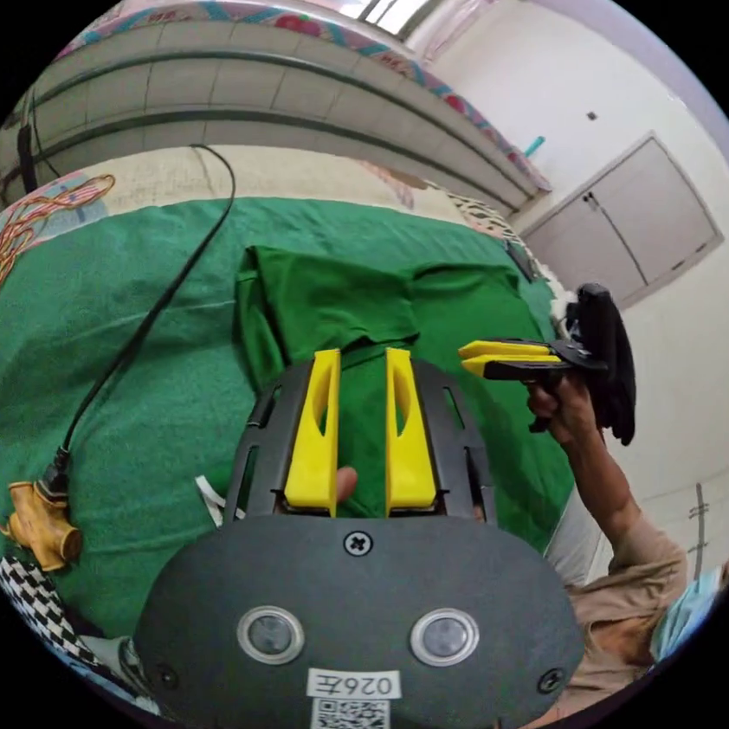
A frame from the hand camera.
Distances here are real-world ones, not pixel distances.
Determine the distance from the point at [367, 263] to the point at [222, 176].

0.309 meters

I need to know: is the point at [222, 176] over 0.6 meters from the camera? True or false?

false

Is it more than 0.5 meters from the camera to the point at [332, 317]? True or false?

false

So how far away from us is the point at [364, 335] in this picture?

0.312 meters

